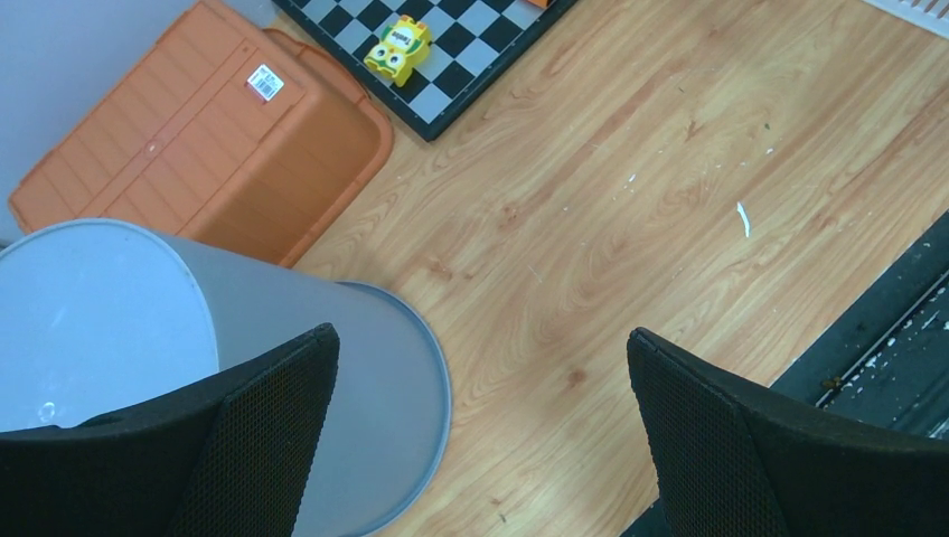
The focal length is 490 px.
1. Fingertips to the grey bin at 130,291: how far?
19.1 centimetres
